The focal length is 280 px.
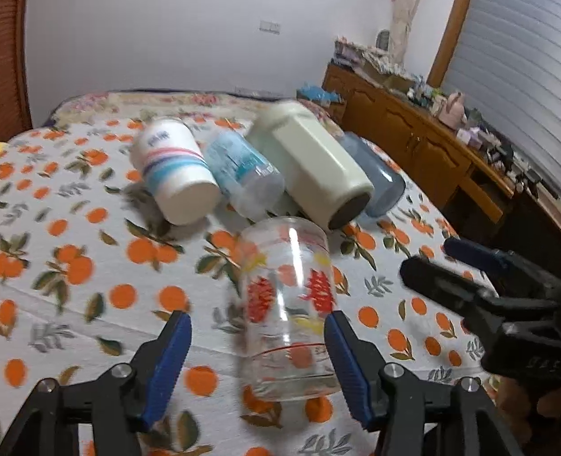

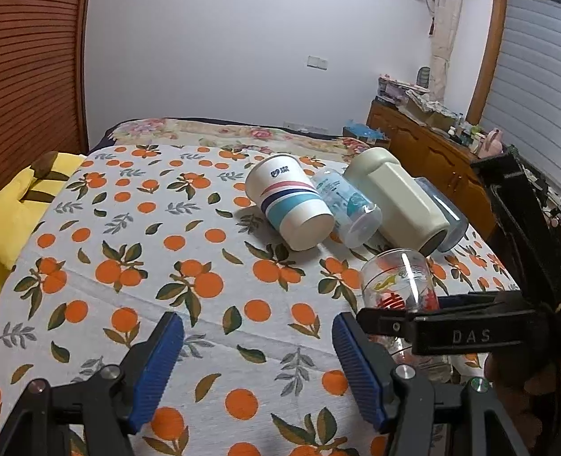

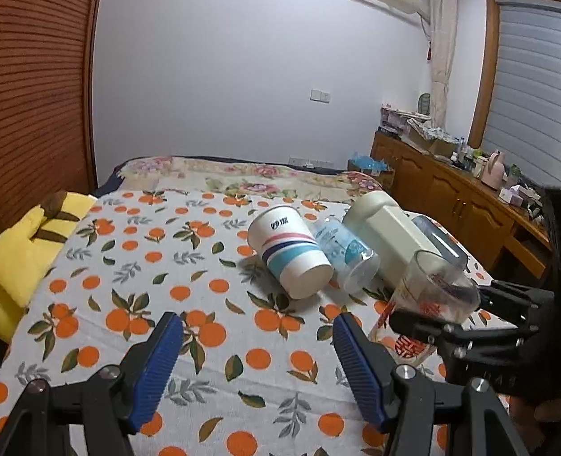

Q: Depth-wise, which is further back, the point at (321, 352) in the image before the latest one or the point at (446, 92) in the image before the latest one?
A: the point at (446, 92) in the image before the latest one
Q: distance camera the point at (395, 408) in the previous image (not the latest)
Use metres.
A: 0.06 m
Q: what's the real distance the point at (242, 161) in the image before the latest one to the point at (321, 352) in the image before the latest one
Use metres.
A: 0.31 m
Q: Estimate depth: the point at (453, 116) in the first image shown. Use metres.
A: 1.33 m
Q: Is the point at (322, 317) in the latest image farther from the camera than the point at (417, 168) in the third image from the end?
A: no
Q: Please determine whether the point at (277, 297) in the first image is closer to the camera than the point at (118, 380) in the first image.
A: no
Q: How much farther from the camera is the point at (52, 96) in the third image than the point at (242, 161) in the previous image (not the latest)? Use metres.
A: 0.21 m
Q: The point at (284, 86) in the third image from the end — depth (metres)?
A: 2.19 m
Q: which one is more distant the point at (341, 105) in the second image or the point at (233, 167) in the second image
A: the point at (341, 105) in the second image
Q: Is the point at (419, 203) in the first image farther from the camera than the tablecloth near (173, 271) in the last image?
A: yes
